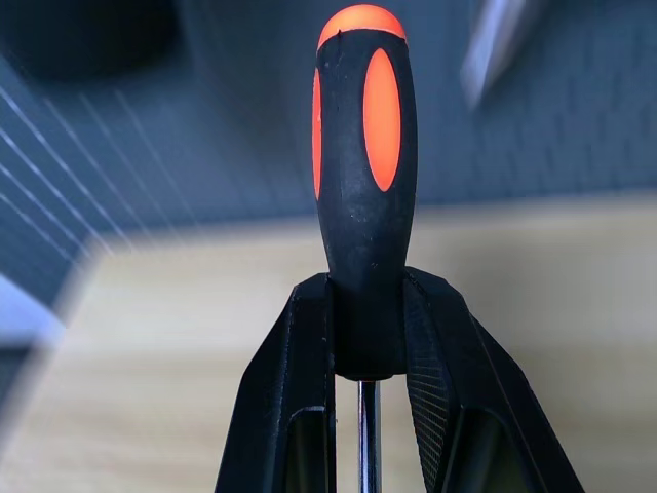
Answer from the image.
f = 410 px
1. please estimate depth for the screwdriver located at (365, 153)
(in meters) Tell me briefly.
Maybe 0.085 m.
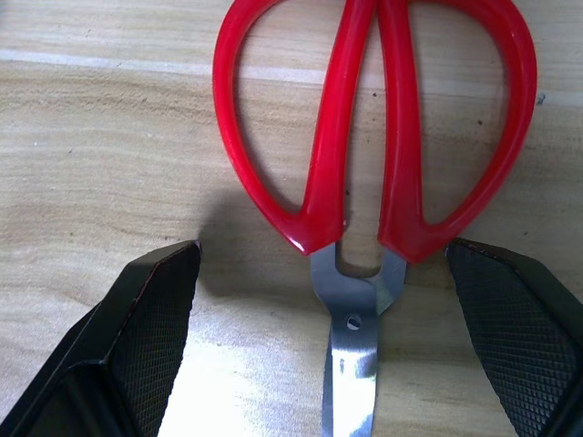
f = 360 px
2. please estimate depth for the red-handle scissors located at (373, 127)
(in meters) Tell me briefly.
Maybe 0.107 m.
